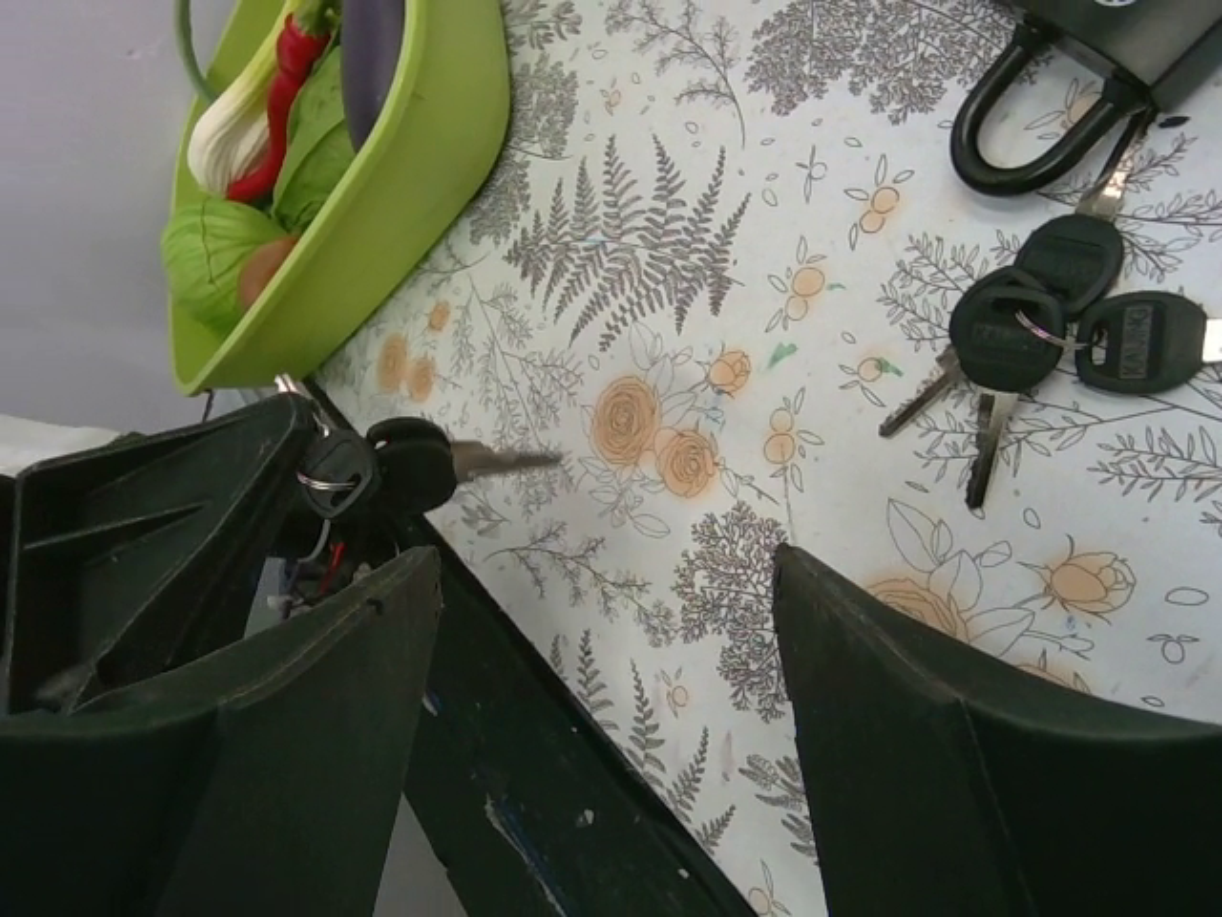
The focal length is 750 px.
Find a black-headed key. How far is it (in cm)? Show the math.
Location: (1142, 342)
Opposite edges: (1148, 293), (1148, 394)
Span in the image = 394 - 293 = 101 px
Real span ≈ 2.6 cm
Distance from the camera = focal length × real span / span in the image = 750 × 2.6 / 101 = 19.3 cm
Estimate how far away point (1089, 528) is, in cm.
19.9
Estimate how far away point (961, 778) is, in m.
0.069
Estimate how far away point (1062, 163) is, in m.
0.203
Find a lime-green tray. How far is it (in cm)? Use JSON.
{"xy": [426, 157], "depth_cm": 37.9}
